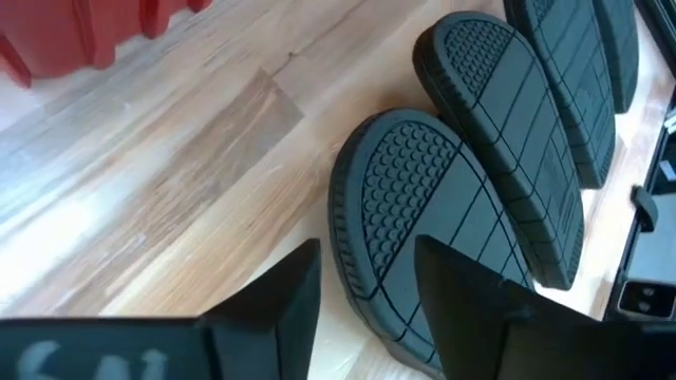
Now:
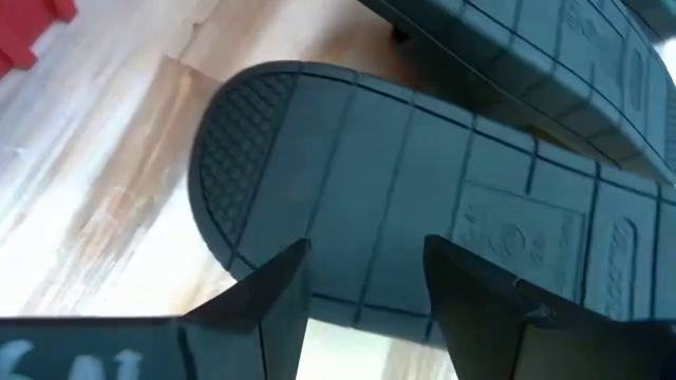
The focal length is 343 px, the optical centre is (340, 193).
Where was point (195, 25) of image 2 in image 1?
[291, 54]
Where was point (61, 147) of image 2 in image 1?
[160, 113]
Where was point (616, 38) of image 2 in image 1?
[564, 181]
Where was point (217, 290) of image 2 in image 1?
[248, 272]
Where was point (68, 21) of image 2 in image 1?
[196, 11]
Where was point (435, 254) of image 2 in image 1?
on the gripper
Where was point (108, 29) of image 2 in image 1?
[225, 29]
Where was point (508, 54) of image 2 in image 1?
[512, 175]
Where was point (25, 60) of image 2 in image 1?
[158, 33]
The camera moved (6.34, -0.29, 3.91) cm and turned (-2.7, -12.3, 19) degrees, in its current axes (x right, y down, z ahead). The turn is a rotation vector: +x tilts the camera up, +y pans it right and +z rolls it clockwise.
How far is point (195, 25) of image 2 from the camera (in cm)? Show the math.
Same point in image 1: (291, 54)
Lens distortion: small
Corrected for the turn = (291, 54) rotated by (2.7, 12.3, -19) degrees = (318, 50)
Parallax in x = 318 - 195 = 123 px
Pixels from centre = 318 - 340 = -22 px
Depth = (focal length * move right - pixels from centre * move ahead) / parallax = (343 * 6.34 - (-22) * 3.91) / 123 = (2174.62 - (-86.02)) / 123 = 2260.64 / 123 = 18.4 cm
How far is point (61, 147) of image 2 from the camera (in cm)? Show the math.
Same point in image 1: (160, 113)
Lens distortion: small
Corrected for the turn = (160, 113) rotated by (2.7, 12.3, -19) degrees = (227, 151)
Parallax in x = 227 - 61 = 166 px
Pixels from centre = 227 - 340 = -113 px
Depth = (focal length * move right - pixels from centre * move ahead) / parallax = (343 * 6.34 - (-113) * 3.91) / 166 = (2174.62 - (-441.83)) / 166 = 2616.45 / 166 = 15.8 cm
